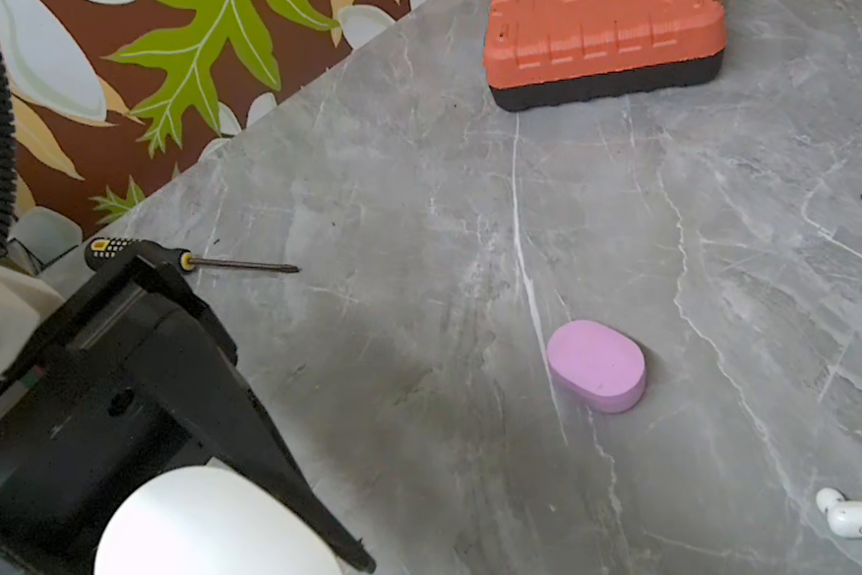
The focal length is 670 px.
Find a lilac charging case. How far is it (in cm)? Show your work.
Pixel: (593, 357)
Edges: (550, 336), (642, 392)
Size in pixels = sqrt((642 - 550)**2 + (392 - 336)**2) = 108 px
Actual size ~ 6.1 cm
Depth = focal length * actual size / size in pixels = 670 * 6.1 / 108 = 37.8 cm
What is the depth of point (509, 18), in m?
0.554
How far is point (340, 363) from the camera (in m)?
0.451
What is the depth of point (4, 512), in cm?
15.9
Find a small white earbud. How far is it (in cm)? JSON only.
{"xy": [849, 514], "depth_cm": 31.1}
